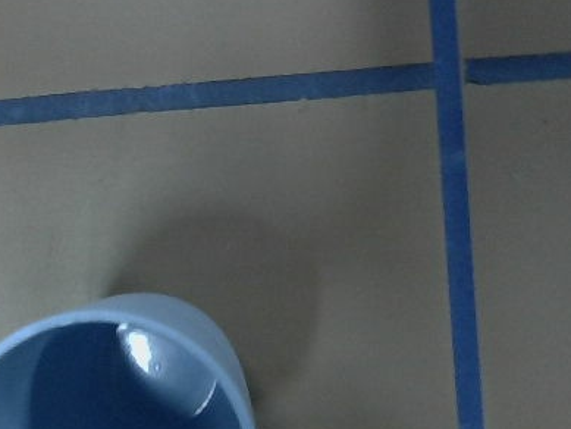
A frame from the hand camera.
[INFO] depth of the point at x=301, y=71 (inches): 9.8
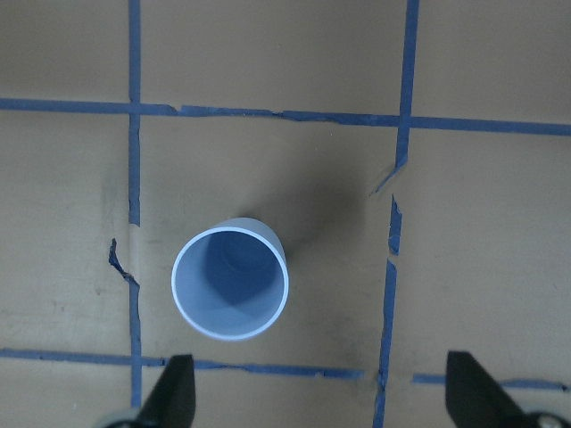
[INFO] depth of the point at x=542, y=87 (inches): 13.8
